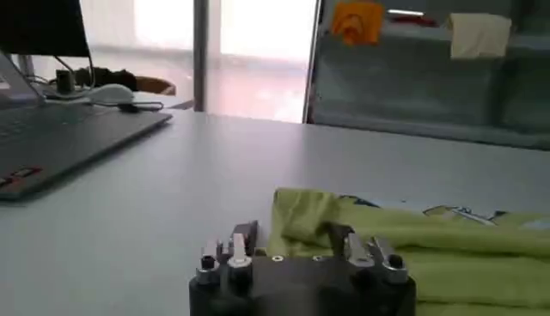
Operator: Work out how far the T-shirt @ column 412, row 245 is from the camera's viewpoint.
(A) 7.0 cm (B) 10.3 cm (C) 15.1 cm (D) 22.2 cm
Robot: (D) 22.2 cm
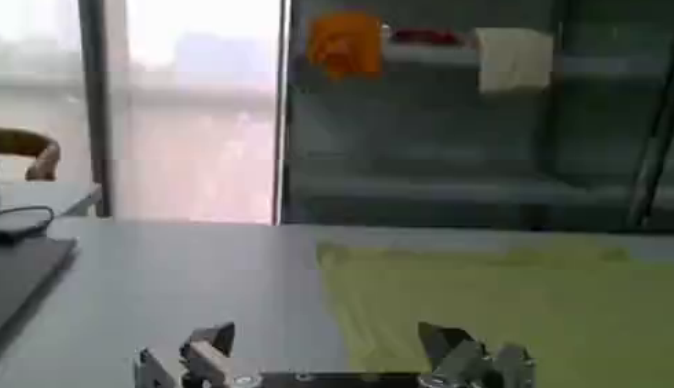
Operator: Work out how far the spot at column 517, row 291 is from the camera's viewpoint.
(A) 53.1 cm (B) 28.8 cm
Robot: (A) 53.1 cm
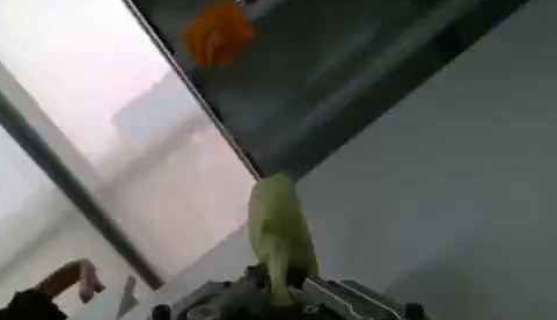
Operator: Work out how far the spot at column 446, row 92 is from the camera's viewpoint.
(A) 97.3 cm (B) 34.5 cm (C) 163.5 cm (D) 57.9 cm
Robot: (D) 57.9 cm
